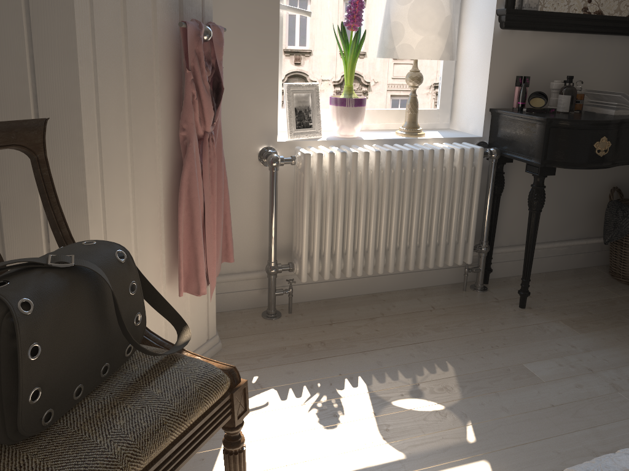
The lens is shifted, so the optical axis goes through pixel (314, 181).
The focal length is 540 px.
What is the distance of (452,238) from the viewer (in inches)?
90.8

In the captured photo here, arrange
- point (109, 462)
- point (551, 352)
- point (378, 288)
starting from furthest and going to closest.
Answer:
point (378, 288)
point (551, 352)
point (109, 462)

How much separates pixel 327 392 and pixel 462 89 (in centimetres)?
154

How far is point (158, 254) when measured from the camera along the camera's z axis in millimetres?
1584

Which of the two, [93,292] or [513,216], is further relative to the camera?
[513,216]

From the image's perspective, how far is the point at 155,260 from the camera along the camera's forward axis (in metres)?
1.58

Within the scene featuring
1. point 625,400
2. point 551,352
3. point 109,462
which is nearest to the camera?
point 109,462

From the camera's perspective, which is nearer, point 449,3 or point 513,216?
point 449,3

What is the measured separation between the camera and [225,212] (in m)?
1.85

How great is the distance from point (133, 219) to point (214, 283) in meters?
0.39

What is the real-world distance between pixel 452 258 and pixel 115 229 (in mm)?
1451

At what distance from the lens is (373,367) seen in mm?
1848

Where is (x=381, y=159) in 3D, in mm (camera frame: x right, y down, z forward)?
(267, -87, 2150)

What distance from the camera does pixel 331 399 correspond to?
1672 mm

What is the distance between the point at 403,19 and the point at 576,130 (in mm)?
799

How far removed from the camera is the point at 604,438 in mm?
1540

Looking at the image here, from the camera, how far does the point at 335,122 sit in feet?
7.44

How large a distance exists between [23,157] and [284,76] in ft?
4.16

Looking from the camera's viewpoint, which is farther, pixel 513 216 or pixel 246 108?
pixel 513 216

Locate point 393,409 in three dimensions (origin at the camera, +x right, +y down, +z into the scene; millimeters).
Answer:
(238, 690, 1631)

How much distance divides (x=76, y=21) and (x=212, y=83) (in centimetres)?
51

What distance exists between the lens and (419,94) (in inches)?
101

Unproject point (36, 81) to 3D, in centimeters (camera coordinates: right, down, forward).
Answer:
(-63, -23, 123)
